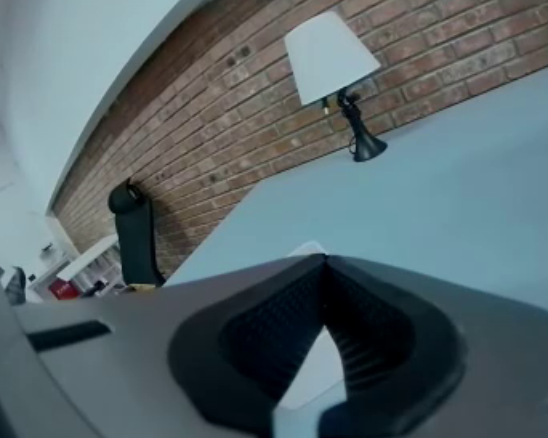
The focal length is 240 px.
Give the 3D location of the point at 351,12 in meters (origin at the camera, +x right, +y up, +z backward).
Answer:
(0.190, 0.546, -0.466)

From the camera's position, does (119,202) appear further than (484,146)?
Yes

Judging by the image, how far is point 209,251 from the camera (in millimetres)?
654

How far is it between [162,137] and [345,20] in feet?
3.143

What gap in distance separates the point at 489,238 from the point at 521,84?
20.76 inches

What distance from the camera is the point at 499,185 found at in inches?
9.36

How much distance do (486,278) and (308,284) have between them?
20.2cm

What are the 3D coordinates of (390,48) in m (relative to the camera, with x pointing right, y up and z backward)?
(0.302, 0.444, -0.485)

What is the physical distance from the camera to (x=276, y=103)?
0.741m

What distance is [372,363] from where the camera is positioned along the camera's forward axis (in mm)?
89

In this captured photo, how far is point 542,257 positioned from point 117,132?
1.683m

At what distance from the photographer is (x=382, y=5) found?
420mm

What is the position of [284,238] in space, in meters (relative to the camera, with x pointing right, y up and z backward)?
(0.020, -0.038, -0.493)

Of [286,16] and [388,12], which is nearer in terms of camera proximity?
[388,12]

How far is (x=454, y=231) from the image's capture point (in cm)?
24.8

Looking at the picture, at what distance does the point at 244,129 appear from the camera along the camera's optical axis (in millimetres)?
860

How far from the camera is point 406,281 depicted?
0.083 metres

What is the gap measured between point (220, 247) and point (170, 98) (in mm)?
712

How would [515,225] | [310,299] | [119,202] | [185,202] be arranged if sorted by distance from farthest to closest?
[119,202] > [185,202] > [515,225] > [310,299]

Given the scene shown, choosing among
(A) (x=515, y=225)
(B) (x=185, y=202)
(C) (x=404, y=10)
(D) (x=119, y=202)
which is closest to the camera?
(A) (x=515, y=225)

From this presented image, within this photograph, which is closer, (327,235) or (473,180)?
(473,180)

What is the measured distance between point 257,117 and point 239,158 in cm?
19.7

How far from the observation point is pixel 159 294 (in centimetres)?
8.6
